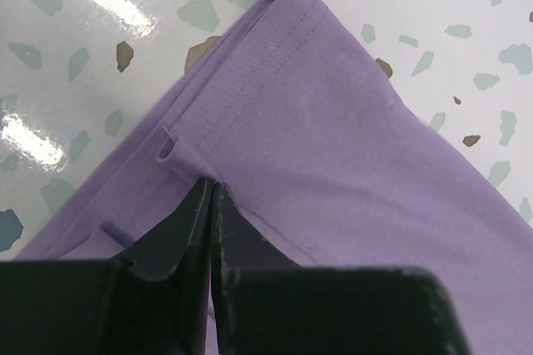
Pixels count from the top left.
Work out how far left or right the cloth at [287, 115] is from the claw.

right by 3.3 cm

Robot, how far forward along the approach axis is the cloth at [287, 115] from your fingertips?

roughly 3.7 cm

